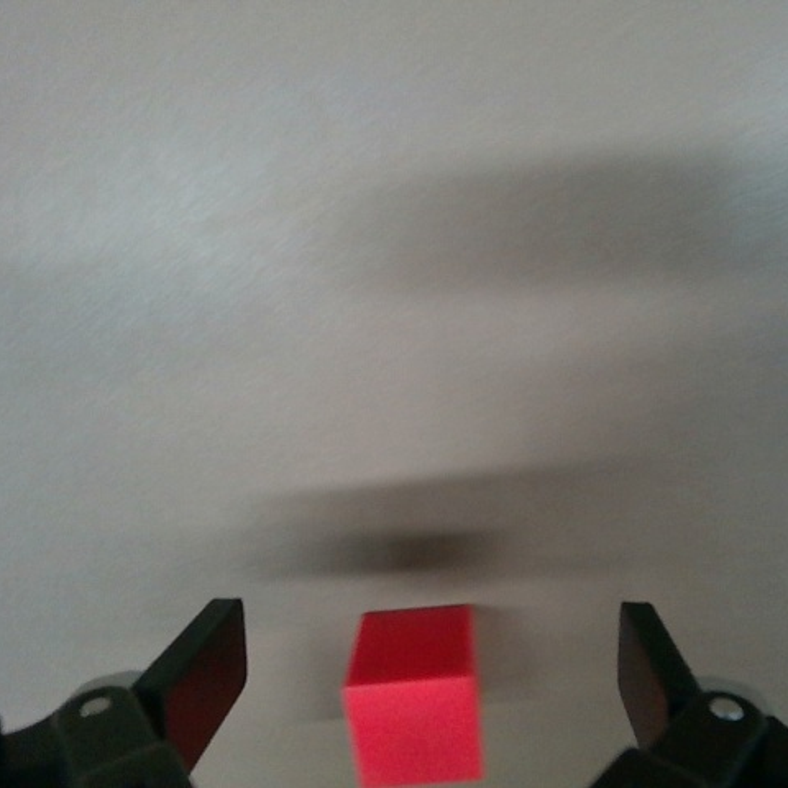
Q: Give me the depth of the red cube. Use a full sentence.
A: Looking through the camera, the red cube is about 0.165 meters away.
Q: Please give the horizontal and the vertical move that line up the jaws with the red cube. Use a full sentence.
A: The in-plane displacement between the gripper axis and the red cube amounts to 0.004 meters to the left and 0.015 meters down.
